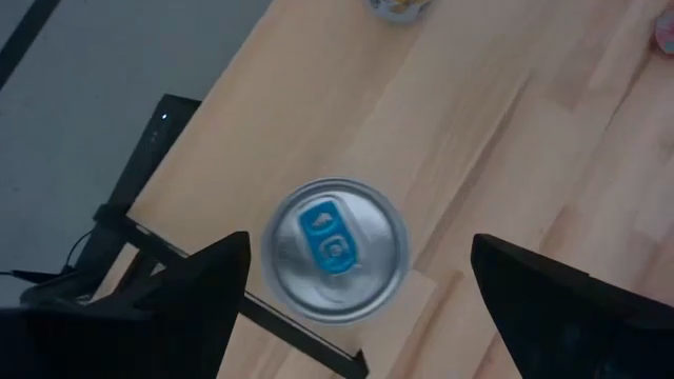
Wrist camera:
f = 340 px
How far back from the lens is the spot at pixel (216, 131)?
About 9.8 in.
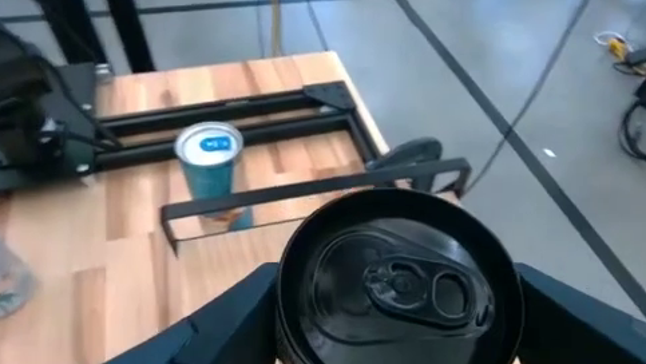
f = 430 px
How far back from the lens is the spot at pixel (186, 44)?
About 86.1 in.
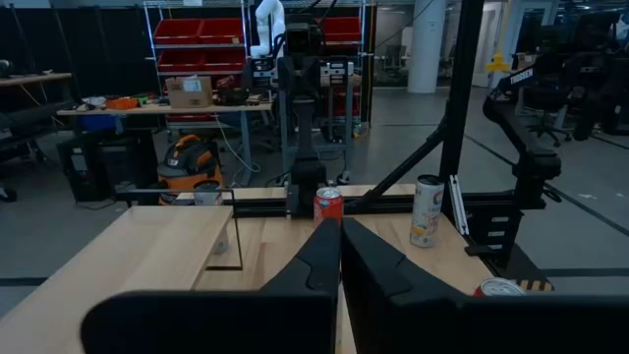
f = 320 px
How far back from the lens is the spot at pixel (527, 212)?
About 100.3 in.
